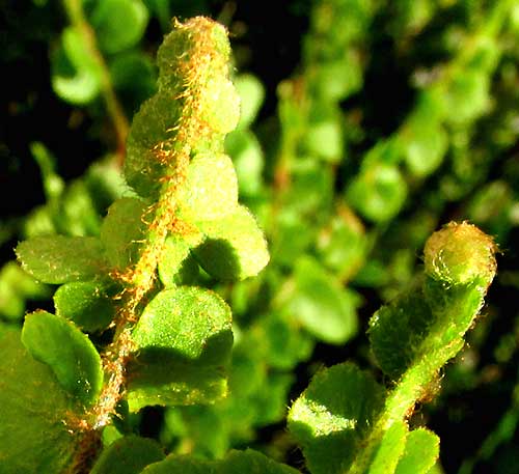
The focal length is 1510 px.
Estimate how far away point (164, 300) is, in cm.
17.6
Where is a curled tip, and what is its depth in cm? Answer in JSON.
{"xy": [460, 254], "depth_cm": 16.1}
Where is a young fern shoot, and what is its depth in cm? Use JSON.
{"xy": [149, 262], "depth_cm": 17.5}
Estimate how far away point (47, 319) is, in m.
0.170
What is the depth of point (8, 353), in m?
0.179
